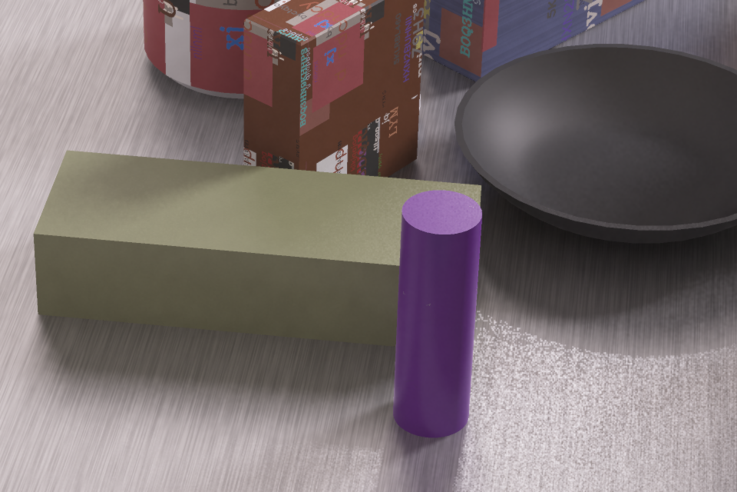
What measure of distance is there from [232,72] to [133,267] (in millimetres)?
159

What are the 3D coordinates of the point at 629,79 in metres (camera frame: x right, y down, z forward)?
(0.109, -0.070, 1.041)

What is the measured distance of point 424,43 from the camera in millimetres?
1082

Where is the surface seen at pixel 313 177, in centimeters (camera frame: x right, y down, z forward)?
(-2.1, -2.6, 93.7)

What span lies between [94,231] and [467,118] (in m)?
0.174

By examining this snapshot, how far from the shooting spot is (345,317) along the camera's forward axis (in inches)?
35.65

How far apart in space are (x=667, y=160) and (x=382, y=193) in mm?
145

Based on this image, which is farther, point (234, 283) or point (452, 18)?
point (452, 18)

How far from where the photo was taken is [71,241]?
0.900 m

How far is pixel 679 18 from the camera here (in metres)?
1.121

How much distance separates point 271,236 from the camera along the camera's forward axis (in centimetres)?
90.3

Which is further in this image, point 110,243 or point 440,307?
point 110,243

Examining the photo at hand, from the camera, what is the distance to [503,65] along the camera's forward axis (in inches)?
40.44

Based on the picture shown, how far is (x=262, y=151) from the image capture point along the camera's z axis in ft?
3.154

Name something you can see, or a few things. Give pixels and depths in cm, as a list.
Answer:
- cylinder [436,312]: 83.7 cm
- block [225,247]: 89.7 cm

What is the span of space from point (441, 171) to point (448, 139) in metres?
0.025

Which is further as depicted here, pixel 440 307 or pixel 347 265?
pixel 347 265

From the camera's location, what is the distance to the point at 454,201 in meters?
0.836
